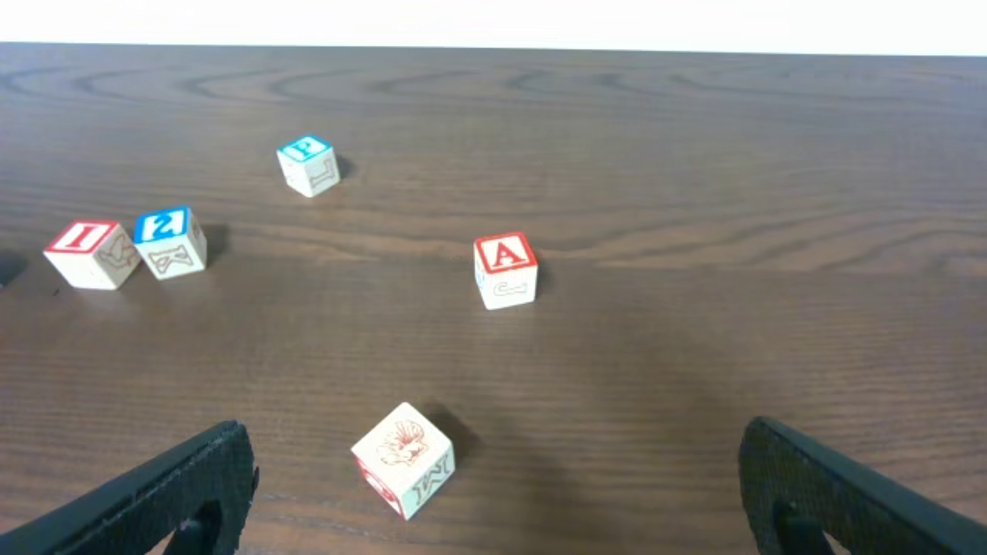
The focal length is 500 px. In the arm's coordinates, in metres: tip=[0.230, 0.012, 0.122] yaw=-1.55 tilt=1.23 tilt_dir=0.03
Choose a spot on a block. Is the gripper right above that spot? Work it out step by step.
Block: pixel (406, 461)
Spot straight below the gripper: below the image
Gap right in the image ≈ -0.035 m
Gap up in the image ≈ 0.048 m
Image right, in the arm's axes = (cos(yaw), sin(yaw)) = (cos(-1.55), sin(-1.55)) = (0.021, -1.000)
Image up, in the arm's axes = (-sin(yaw), cos(yaw)) = (1.000, 0.021)
Move = gap right × image right + gap up × image up = -0.035 × (0.021, -1.000) + 0.048 × (1.000, 0.021) = (0.047, 0.036) m
Goal = tip + move = (0.230, 0.012) + (0.047, 0.036) = (0.277, 0.048) m
Distance to move = √(0.047² + 0.036²) = 0.059 m
Lined up (within 0.02 m)? 0.059 ≥ 0.02, so no
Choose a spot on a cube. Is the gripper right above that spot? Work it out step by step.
Cube: pixel (170, 238)
Spot straight below the gripper: below the image
Gap right in the image ≈ -0.191 m
Gap up in the image ≈ 0.181 m
Image right, in the arm's axes = (cos(yaw), sin(yaw)) = (cos(-1.55), sin(-1.55)) = (0.021, -1.000)
Image up, in the arm's axes = (-sin(yaw), cos(yaw)) = (1.000, 0.021)
Move = gap right × image right + gap up × image up = -0.191 × (0.021, -1.000) + 0.181 × (1.000, 0.021) = (0.177, 0.195) m
Goal = tip + move = (0.230, 0.012) + (0.177, 0.195) = (0.407, 0.207) m
Distance to move = √(0.177² + 0.195²) = 0.263 m
Lined up (within 0.02 m)? 0.263 ≥ 0.02, so no
